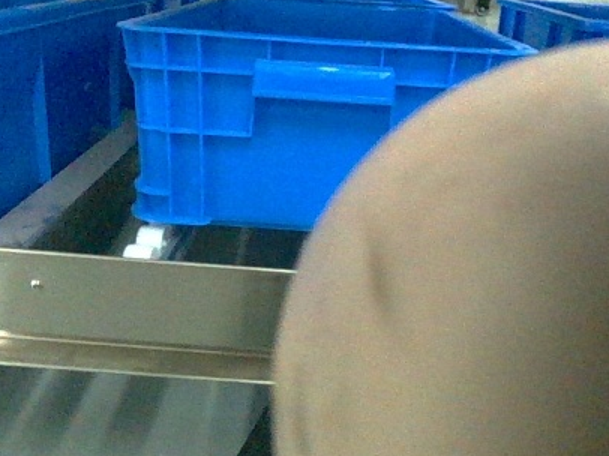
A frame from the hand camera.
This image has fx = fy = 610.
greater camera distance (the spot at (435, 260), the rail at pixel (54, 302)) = The rail at pixel (54, 302).
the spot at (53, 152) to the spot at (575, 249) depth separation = 48.7 cm.
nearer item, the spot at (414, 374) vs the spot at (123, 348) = The spot at (414, 374).
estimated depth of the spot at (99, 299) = 44.3 cm.
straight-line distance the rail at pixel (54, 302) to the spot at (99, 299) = 3.3 cm.
